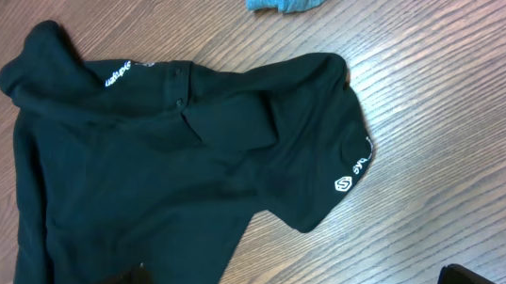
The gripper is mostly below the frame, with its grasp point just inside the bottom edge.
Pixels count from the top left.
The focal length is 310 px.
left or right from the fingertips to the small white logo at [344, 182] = right
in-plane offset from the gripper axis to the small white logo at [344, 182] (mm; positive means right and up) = [51, -74]
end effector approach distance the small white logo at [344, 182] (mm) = 210
